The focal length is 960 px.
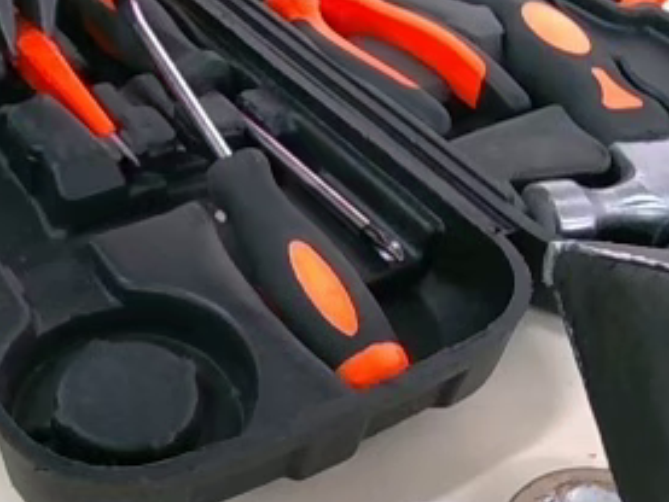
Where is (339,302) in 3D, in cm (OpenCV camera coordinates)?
(0.1, 1.2, 23.4)

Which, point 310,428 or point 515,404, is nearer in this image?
point 310,428

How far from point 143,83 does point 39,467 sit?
0.162 m

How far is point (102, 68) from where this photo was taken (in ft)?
1.071

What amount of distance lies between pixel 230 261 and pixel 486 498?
0.273 feet

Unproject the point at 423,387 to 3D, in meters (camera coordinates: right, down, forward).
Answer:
(0.019, 0.029, 0.212)

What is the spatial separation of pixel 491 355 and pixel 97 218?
117 mm

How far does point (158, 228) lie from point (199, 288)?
0.082ft

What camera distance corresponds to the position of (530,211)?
28.1 centimetres

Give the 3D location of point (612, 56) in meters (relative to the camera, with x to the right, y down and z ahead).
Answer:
(0.097, -0.069, 0.352)

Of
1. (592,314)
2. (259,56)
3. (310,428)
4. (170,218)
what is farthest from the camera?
(259,56)

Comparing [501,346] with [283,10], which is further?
[283,10]

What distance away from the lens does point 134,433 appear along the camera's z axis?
202mm

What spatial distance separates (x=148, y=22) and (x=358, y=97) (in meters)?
0.084

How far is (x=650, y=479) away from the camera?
3.47 inches

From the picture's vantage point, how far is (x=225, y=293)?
23.1 centimetres

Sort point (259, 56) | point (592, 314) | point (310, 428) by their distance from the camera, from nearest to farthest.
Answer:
point (592, 314)
point (310, 428)
point (259, 56)

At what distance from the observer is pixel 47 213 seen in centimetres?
26.8

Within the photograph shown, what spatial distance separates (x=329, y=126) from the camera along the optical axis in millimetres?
299

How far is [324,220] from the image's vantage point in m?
0.273

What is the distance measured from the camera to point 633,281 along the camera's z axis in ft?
0.298

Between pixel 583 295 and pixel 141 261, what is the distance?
15.4cm

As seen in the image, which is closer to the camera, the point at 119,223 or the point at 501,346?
the point at 501,346
